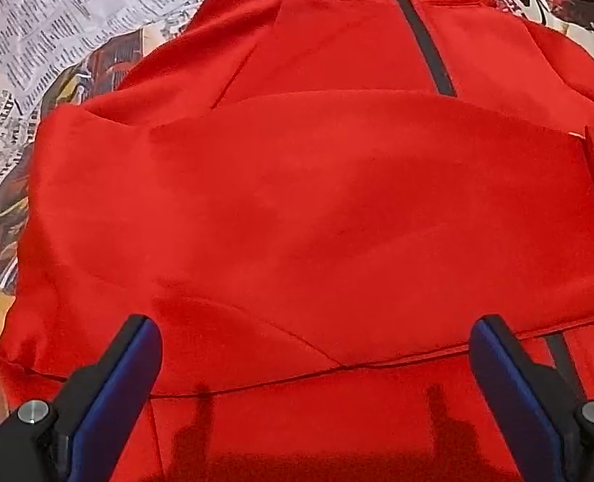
range to point column 319, row 94 (cm):
25
3D dist point column 515, row 266 to point column 365, row 381 (cm):
9
d(point column 410, row 80, point column 151, row 235) (cm):
17
